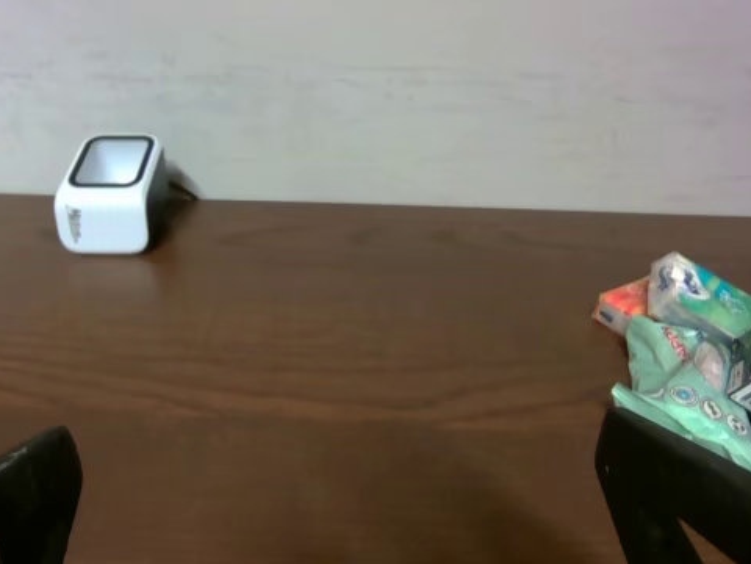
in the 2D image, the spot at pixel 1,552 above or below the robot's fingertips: below
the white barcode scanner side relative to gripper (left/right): left
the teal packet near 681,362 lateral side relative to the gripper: right
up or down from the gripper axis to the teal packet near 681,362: down
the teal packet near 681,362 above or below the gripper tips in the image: above
